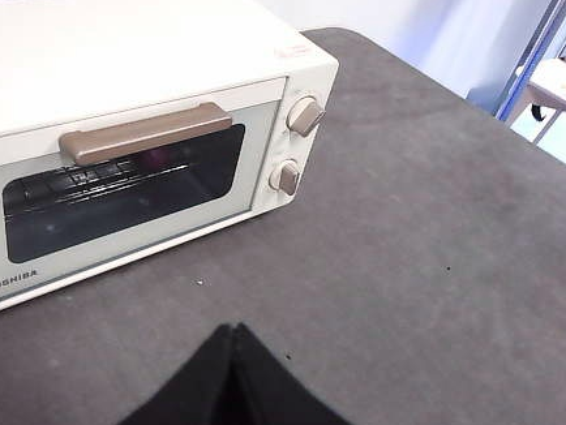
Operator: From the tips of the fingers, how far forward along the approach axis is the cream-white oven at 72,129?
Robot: 0.307 m
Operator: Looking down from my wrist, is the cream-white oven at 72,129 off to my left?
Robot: yes
